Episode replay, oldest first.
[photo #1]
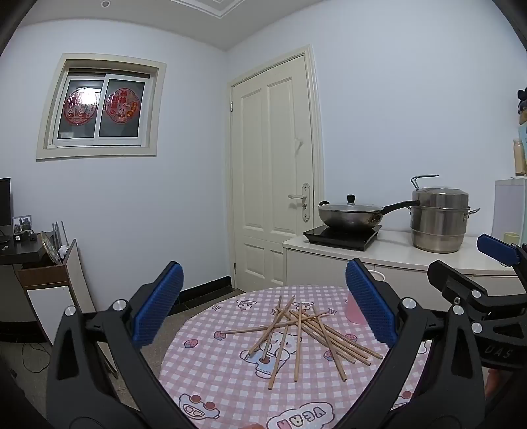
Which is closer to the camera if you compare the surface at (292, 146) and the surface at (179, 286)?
The surface at (179, 286).
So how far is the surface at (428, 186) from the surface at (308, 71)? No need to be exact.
107 cm.
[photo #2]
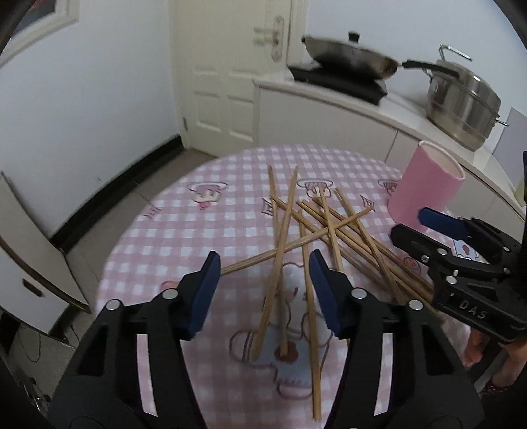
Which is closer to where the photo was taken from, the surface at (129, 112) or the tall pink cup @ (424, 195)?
The tall pink cup @ (424, 195).
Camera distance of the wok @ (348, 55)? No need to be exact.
41 cm.
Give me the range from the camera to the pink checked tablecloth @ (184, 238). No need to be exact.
21 cm.
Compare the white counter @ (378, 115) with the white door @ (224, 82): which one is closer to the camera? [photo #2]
The white counter.
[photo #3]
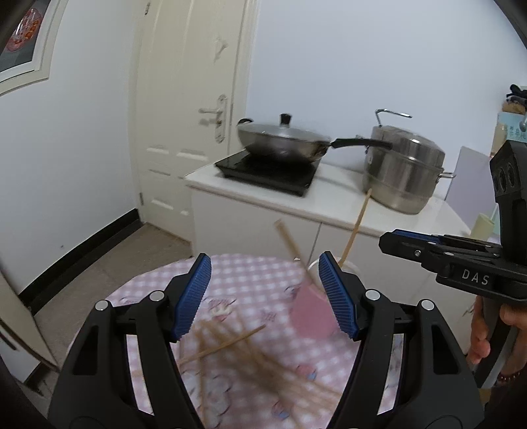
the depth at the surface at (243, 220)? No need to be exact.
54 cm.
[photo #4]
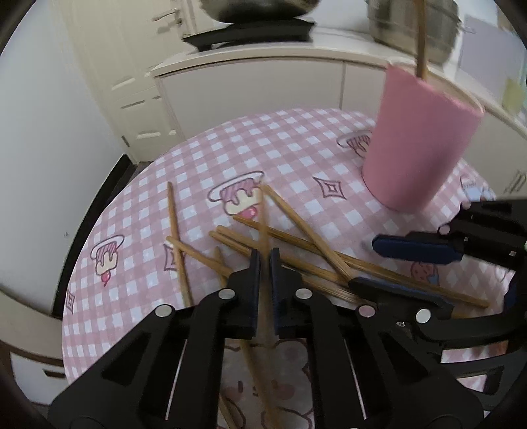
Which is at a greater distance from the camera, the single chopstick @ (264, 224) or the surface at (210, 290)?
The single chopstick @ (264, 224).
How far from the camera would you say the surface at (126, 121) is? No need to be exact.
104 cm.
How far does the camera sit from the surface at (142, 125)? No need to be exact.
107 cm.
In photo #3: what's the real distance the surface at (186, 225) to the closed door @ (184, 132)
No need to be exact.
65 cm.
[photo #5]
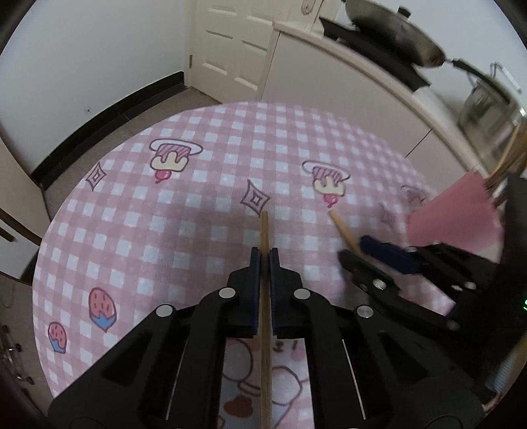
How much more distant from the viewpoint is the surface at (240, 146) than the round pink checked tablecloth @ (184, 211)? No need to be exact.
4 cm.
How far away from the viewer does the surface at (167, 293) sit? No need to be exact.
12 cm.
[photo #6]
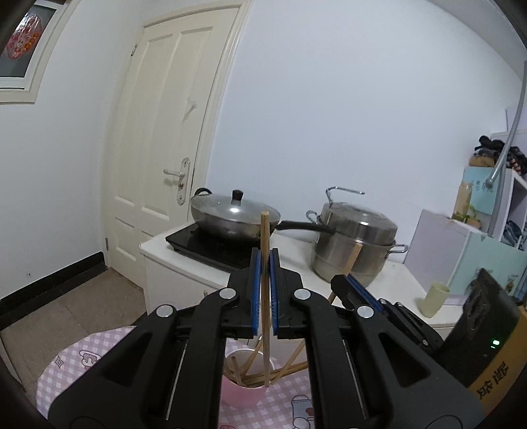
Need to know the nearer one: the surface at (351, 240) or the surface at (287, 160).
The surface at (351, 240).
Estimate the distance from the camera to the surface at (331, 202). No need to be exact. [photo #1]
120 cm.
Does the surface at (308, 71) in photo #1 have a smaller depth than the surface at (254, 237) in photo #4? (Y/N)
N.
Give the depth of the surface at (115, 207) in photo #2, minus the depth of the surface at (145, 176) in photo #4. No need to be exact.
91 cm.
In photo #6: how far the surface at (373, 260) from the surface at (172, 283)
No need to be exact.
60 cm.
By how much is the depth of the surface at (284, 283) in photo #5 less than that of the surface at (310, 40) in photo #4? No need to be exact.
23 cm.
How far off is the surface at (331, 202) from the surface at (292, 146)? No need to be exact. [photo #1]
47 cm.
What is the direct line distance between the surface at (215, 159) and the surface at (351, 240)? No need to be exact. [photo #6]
72 cm.
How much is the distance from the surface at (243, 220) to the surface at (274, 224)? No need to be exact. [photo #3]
9 cm.
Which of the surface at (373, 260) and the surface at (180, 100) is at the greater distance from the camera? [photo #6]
The surface at (180, 100).
